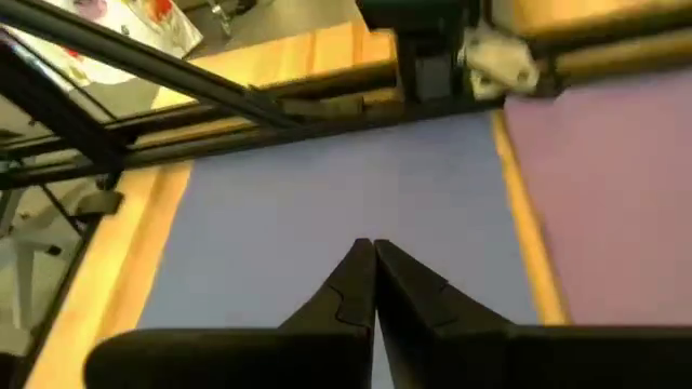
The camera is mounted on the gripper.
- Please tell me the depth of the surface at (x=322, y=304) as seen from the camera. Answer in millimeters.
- 65 millimeters
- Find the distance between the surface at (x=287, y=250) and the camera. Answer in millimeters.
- 293 millimeters
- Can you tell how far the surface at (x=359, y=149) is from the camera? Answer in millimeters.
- 332 millimeters
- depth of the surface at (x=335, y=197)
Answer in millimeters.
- 310 millimeters
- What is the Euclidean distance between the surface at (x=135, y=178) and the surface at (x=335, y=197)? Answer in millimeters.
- 242 millimeters
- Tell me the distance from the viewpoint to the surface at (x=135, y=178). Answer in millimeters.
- 392 millimeters
